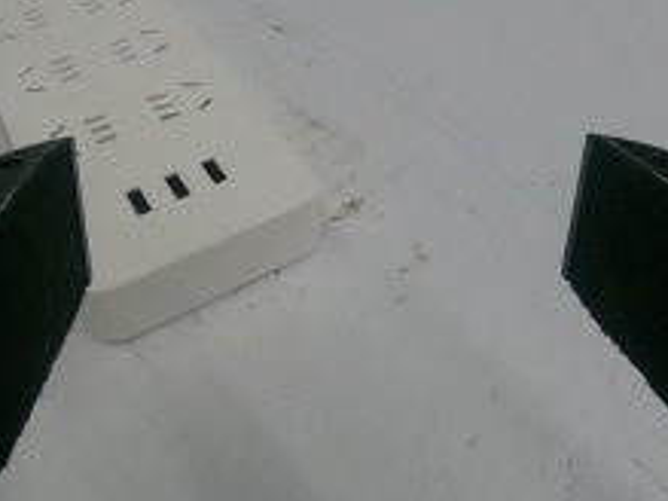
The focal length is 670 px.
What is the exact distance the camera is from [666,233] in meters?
0.09

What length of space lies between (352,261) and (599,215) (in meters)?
0.14

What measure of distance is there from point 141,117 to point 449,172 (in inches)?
4.89

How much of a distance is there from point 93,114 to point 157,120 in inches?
0.99

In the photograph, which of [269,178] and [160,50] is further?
[160,50]

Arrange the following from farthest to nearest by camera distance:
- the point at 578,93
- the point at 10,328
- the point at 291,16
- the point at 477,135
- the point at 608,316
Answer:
the point at 291,16, the point at 578,93, the point at 477,135, the point at 608,316, the point at 10,328

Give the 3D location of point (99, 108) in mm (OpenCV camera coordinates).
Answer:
(-89, -54, 242)

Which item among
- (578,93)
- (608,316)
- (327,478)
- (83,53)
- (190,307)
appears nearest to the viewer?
(608,316)

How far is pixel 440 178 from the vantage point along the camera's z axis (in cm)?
27.1

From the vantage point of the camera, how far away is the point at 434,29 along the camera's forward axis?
0.34 metres

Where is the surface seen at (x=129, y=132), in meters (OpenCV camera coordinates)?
(-0.075, -0.043, 0.235)

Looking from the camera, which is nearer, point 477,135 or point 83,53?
point 83,53

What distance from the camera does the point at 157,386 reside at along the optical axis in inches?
8.16

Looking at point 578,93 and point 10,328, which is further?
point 578,93

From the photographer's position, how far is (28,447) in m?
0.19

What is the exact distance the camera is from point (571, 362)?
0.733 feet

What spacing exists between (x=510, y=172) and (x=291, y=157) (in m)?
0.10

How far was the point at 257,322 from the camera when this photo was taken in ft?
0.74

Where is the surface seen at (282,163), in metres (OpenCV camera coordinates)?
(-0.018, -0.030, 0.230)

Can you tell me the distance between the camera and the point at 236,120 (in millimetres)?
242

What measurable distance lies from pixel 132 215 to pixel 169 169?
0.02 m

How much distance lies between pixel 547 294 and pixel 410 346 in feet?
0.18

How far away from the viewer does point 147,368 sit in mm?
211
